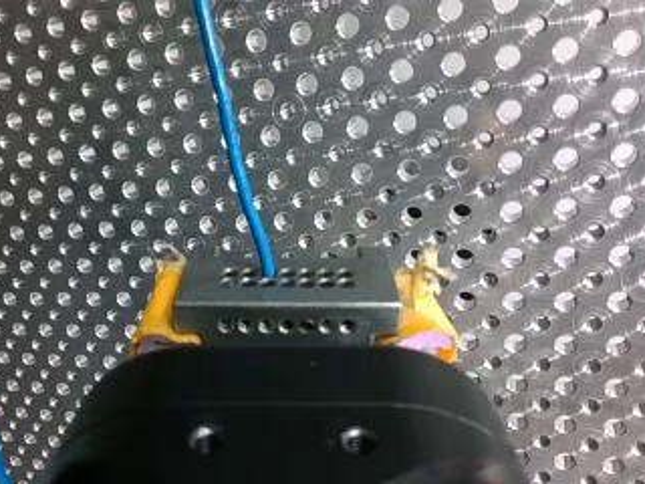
### Estimate depth: the perforated desk at <565, 152>. Give it in mm.
239 mm

### From where this photo was taken, how far away is the spot at <625, 186> in mm?
238 mm

### What distance is the spot at <557, 101> from the camera at in mm?
234 mm

